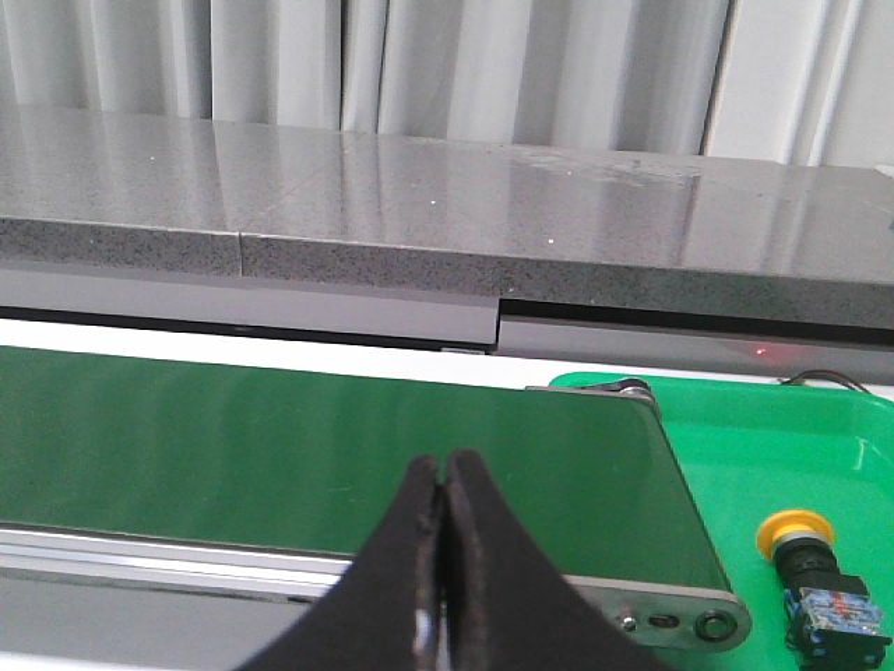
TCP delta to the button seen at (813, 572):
right by 17.6 cm, down by 16.3 cm, forward by 17.6 cm
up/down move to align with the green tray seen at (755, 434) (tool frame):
down by 18.3 cm
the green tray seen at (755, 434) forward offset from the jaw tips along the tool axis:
34.6 cm
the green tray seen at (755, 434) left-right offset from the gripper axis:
right by 22.1 cm
